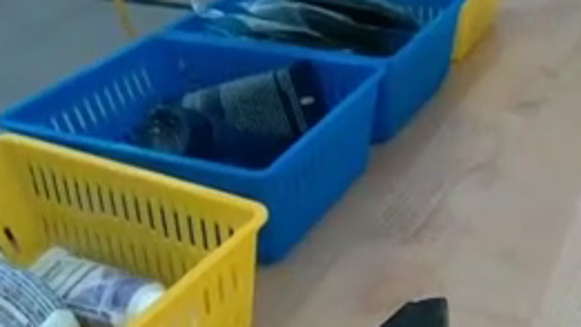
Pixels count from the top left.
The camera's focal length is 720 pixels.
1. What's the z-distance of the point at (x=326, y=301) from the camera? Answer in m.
Approx. 0.309 meters.
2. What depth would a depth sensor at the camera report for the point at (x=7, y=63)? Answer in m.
Approx. 3.050 meters.
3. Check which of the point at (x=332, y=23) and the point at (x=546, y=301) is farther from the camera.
The point at (x=332, y=23).
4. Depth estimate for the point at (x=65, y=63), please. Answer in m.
Approx. 2.990 meters.
